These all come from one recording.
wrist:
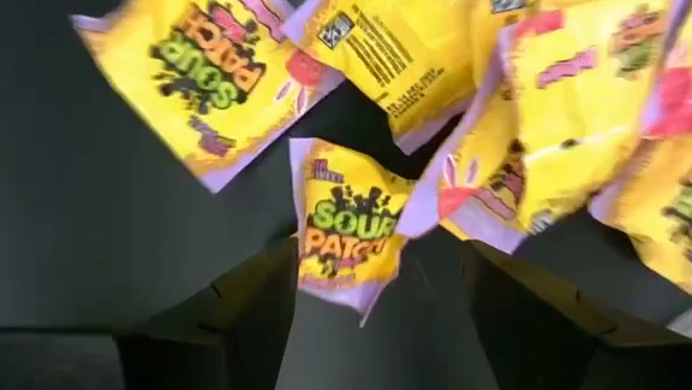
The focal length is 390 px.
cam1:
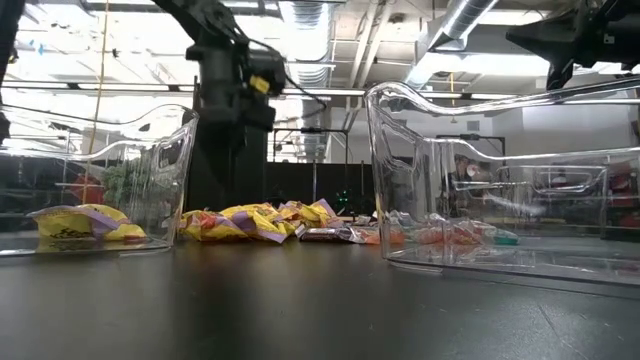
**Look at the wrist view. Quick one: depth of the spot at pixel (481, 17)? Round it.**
5in.

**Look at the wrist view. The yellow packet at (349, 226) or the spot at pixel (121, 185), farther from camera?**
The spot at pixel (121, 185).

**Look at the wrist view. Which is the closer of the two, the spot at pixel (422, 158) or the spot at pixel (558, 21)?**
The spot at pixel (558, 21).

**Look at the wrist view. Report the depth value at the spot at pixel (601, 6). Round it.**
5in.

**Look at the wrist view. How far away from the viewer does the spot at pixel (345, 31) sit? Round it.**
5in.

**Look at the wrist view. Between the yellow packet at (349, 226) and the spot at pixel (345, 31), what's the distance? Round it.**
3in.

